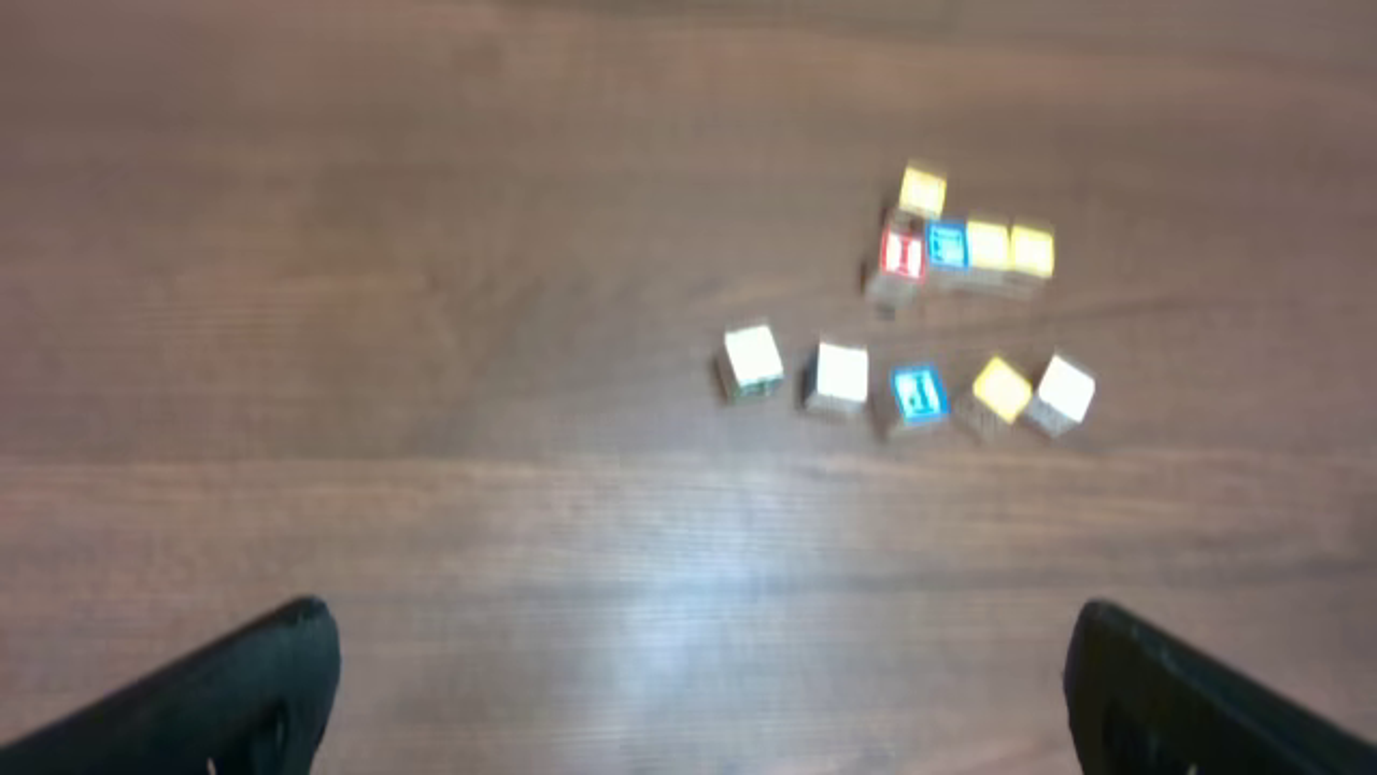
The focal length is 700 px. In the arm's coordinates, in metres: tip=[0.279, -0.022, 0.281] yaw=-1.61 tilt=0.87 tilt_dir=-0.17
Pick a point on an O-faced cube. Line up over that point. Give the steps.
O-faced cube: pixel (747, 358)
Going straight down, the gripper lands at: (602, 671)
Error right in the picture ≈ 0.074 m
Error up in the picture ≈ 0.169 m
Picture right, in the arm's axes = (cos(yaw), sin(yaw)) = (cos(-1.61), sin(-1.61)) = (-0.039, -0.999)
Picture up, in the arm's axes = (-sin(yaw), cos(yaw)) = (0.999, -0.039)
Move = error right × picture right + error up × picture up = 0.074 × (-0.039, -0.999) + 0.169 × (0.999, -0.039) = (0.166, -0.081) m
New position = tip + move = (0.279, -0.022) + (0.166, -0.081) = (0.445, -0.103) m
Length of the move = √(0.166² + (-0.081)²) = 0.185 m
Lined up already (within 0.02 m)? 0.185 ≥ 0.02, so no
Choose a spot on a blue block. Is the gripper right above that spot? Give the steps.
Blue block: pixel (919, 397)
Going straight down, the gripper lands at: (602, 671)
Error right in the picture ≈ 0.178 m
Error up in the picture ≈ 0.152 m
Picture right, in the arm's axes = (cos(yaw), sin(yaw)) = (cos(-1.61), sin(-1.61)) = (-0.039, -0.999)
Picture up, in the arm's axes = (-sin(yaw), cos(yaw)) = (0.999, -0.039)
Move = error right × picture right + error up × picture up = 0.178 × (-0.039, -0.999) + 0.152 × (0.999, -0.039) = (0.145, -0.184) m
New position = tip + move = (0.279, -0.022) + (0.145, -0.184) = (0.424, -0.206) m
Length of the move = √(0.145² + (-0.184)²) = 0.234 m
Lined up (within 0.02 m)? 0.234 ≥ 0.02, so no
